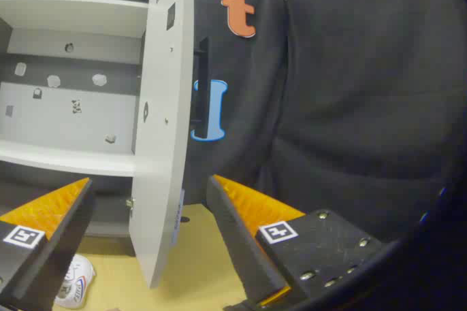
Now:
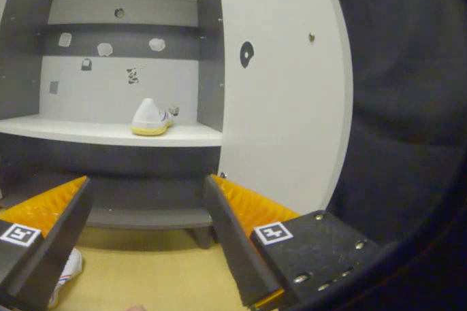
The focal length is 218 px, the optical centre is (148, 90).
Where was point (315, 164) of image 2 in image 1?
[160, 211]
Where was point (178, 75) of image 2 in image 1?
[116, 108]
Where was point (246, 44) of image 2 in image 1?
[146, 104]
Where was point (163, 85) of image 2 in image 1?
[102, 116]
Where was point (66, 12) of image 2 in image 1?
[23, 43]
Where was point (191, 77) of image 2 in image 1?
[128, 110]
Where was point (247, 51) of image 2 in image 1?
[146, 110]
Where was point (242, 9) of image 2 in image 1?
[149, 70]
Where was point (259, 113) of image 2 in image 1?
[145, 161]
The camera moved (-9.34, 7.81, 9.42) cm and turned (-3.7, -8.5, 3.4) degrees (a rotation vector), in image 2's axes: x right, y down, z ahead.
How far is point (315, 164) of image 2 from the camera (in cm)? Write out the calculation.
In image 1: (160, 211)
Lens distortion: too large to triangulate
Depth: about 14.7 cm
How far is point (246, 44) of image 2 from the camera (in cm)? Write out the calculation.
In image 1: (146, 104)
Lens distortion: too large to triangulate
Depth: about 30.4 cm
